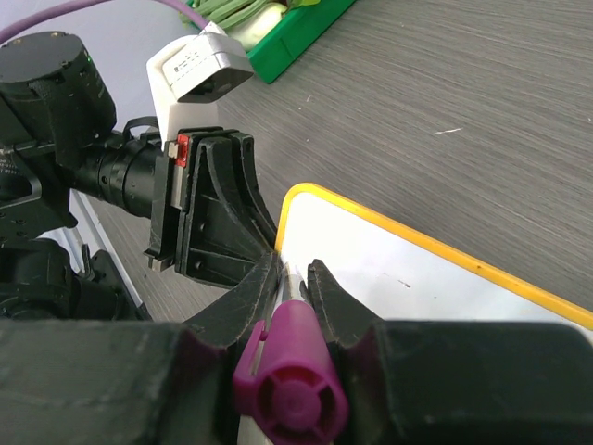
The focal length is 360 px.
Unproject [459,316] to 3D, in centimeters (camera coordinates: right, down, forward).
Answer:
(7.9, 4.6, 17.8)

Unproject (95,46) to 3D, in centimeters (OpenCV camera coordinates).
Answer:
(-31.1, -27.0, 55.3)

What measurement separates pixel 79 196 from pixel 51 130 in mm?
440

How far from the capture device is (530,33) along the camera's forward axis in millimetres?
363

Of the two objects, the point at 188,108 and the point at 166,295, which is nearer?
the point at 188,108

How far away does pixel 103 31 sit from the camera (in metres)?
0.55

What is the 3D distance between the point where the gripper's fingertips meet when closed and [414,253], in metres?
0.07

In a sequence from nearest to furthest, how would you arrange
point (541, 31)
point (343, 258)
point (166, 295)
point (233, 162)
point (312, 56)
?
point (343, 258), point (233, 162), point (541, 31), point (166, 295), point (312, 56)

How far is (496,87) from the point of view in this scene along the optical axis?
1.169ft

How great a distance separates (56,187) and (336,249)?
21.3 centimetres

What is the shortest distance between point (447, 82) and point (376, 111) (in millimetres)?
79

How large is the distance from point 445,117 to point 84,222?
1.771ft

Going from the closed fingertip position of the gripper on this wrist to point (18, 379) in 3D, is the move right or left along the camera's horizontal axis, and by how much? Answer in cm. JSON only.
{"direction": "left", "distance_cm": 2.1}

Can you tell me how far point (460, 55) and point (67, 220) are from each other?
414 millimetres

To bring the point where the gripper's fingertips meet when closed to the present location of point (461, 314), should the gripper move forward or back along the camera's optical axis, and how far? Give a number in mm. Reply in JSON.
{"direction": "forward", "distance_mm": 27}

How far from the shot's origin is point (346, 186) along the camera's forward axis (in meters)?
0.39

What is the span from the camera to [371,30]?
465mm

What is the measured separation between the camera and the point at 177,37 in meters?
0.61

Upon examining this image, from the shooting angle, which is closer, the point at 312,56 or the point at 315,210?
the point at 315,210

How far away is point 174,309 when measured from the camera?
426 mm

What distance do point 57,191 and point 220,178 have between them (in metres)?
0.14

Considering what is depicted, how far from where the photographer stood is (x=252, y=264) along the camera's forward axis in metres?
0.24

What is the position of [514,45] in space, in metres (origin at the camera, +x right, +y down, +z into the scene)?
(0.220, -0.179, 0.365)

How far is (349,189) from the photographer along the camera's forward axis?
38.5 cm

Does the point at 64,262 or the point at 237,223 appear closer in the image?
the point at 237,223

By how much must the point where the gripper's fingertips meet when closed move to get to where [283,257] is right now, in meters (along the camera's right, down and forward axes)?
(-0.007, 0.006, 0.104)

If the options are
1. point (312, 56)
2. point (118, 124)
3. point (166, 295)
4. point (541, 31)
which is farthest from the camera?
point (118, 124)
